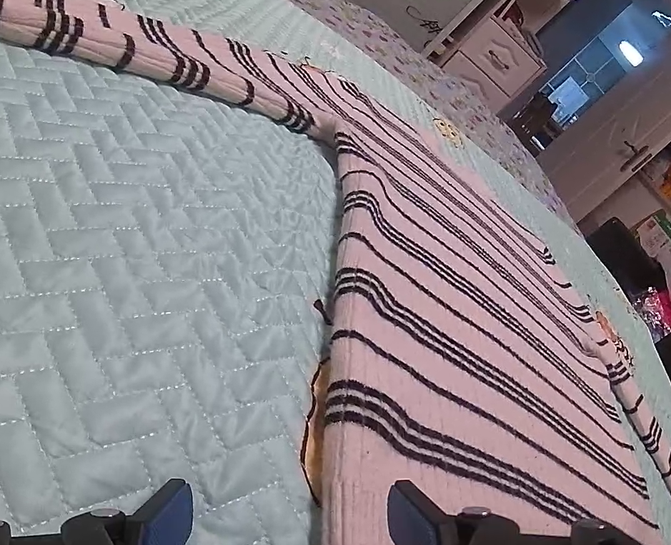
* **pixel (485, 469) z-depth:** 0.246 m.
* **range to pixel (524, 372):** 0.364 m.
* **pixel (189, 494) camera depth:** 0.127 m.
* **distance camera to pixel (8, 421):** 0.127 m.
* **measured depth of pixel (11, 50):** 0.255 m.
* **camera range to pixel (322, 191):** 0.373 m.
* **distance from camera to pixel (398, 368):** 0.253 m.
